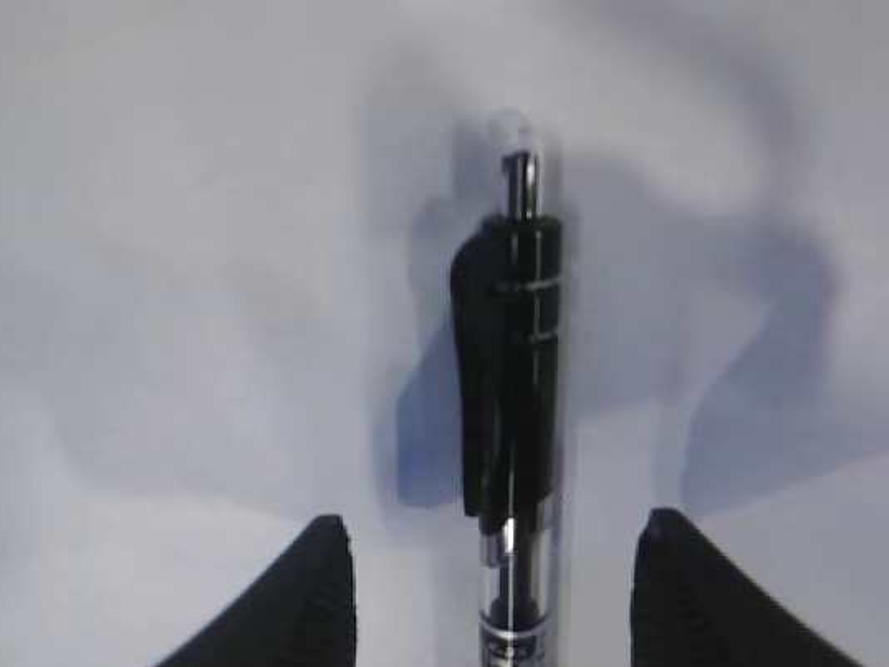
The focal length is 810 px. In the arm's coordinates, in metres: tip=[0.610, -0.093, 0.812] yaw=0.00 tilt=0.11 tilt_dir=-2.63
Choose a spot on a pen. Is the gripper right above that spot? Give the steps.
Pen: pixel (514, 497)
Going straight down, the gripper lands at: (488, 518)
Error right in the image ≈ 0.004 m
Error up in the image ≈ 0.004 m
Image right, in the arm's axes = (cos(yaw), sin(yaw)) = (cos(0.00), sin(0.00)) = (1.000, 0.000)
Image up, in the arm's axes = (-sin(yaw), cos(yaw)) = (0.000, 1.000)
Move = error right × image right + error up × image up = 0.004 × (1.000, 0.000) + 0.004 × (0.000, 1.000) = (0.004, 0.004) m
Target = tip + move = (0.610, -0.093) + (0.004, 0.004) = (0.614, -0.089) m
Length of the move = √(0.004² + 0.004²) = 0.006 m
Lined up (within 0.02 m)? 0.006 < 0.02, so yes
